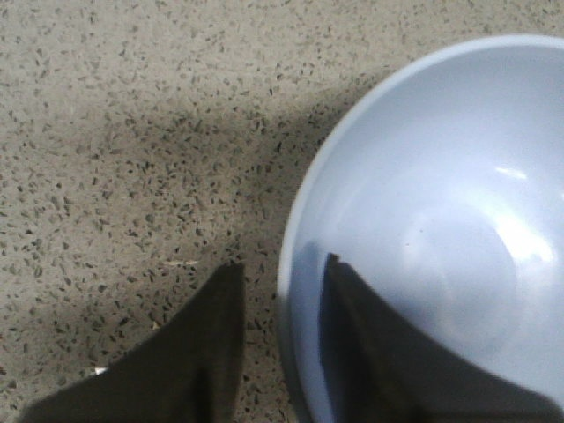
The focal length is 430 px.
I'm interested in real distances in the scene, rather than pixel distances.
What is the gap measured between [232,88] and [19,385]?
0.400 ft

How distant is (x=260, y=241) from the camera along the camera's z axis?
0.505 feet

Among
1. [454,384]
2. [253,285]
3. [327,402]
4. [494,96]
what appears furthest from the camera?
[253,285]

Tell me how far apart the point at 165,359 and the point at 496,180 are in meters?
0.131

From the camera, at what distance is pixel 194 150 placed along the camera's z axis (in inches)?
6.14

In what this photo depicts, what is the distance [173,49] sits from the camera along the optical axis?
0.160m

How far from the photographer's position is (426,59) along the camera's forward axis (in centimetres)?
10.8

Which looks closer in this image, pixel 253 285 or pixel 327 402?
pixel 327 402

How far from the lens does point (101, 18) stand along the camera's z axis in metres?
0.159

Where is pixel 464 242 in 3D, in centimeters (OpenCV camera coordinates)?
(6.6, 1.9, 15.8)

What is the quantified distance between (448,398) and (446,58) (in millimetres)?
80

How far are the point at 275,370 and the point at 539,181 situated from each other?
0.113 meters

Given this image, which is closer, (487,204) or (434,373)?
(434,373)

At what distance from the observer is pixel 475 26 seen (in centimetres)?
17.5

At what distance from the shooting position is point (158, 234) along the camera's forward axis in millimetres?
151

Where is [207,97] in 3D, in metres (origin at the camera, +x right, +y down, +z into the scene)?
(-0.028, -0.035, 0.159)

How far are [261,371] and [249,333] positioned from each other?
0.043 ft

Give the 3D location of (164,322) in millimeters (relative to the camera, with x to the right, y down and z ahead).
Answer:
(-40, 44, 147)

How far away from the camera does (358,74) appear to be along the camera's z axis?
0.167m

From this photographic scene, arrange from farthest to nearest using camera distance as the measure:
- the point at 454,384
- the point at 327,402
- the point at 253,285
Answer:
1. the point at 253,285
2. the point at 327,402
3. the point at 454,384

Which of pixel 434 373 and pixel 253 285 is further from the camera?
pixel 253 285

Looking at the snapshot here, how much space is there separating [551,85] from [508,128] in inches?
0.81

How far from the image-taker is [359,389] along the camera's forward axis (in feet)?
0.261
